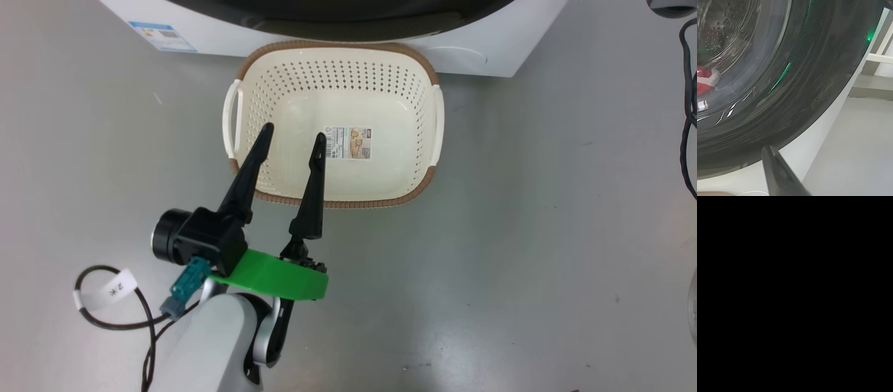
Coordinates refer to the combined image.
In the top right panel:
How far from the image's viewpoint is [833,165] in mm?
833

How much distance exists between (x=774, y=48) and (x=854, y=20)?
0.304ft

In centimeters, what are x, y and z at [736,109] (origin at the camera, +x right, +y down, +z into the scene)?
(-8.2, 1.5, 30.6)

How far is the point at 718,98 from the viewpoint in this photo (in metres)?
0.315

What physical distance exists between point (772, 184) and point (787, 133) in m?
0.236

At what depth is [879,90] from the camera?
1580 mm

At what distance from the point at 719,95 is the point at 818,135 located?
19.6 cm

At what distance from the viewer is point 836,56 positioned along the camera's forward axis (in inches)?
11.50

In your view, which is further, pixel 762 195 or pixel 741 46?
pixel 762 195

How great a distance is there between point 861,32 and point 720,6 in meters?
0.187

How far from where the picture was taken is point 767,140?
31.6 cm

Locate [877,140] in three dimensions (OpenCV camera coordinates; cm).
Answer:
(36.1, 19.8, 110.3)

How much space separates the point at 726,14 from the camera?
12.54 inches

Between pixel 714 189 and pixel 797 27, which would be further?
pixel 714 189

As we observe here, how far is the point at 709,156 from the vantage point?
11.64 inches

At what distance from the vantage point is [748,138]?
12.12 inches

